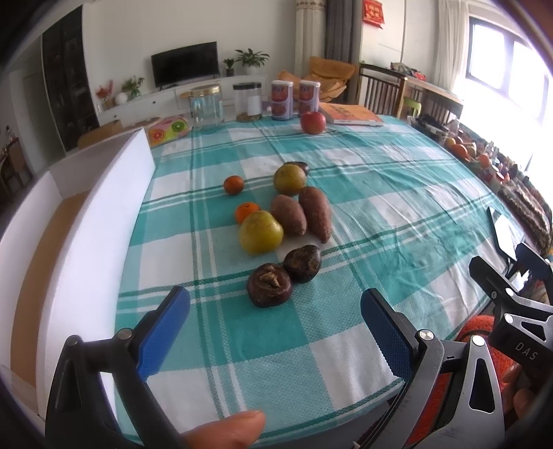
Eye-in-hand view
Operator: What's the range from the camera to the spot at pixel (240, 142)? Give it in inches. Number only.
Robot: 18.4
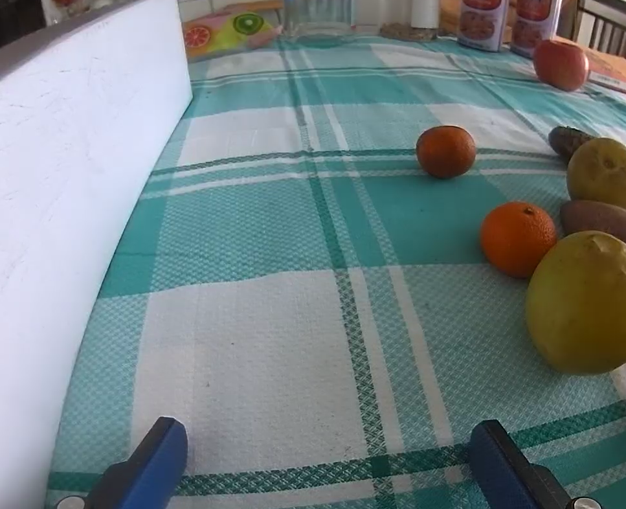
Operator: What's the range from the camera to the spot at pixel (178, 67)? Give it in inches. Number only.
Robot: 10.6
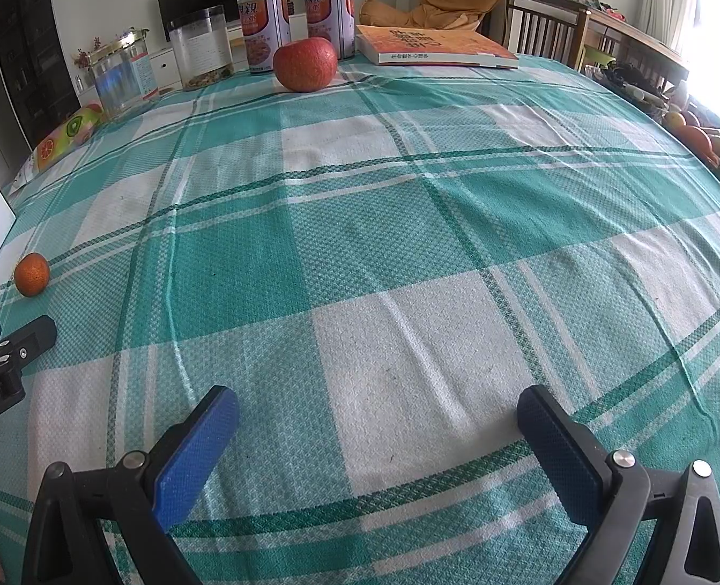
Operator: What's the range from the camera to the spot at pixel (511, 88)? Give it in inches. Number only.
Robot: 11.5
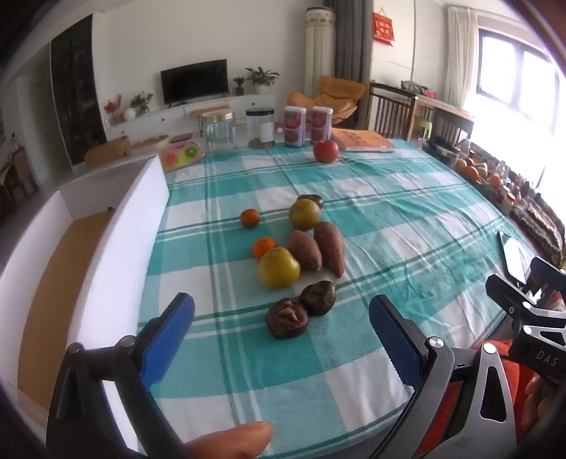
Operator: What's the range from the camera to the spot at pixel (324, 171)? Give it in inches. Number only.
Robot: 19.9
